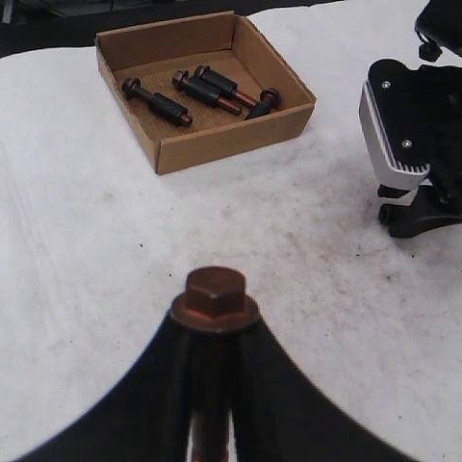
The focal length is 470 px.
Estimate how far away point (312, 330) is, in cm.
33.6
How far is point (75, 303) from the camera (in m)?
0.325
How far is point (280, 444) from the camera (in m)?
0.064
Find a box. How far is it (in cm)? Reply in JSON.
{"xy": [233, 140], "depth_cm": 41.0}
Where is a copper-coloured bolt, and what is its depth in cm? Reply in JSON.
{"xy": [215, 294], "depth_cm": 10.0}
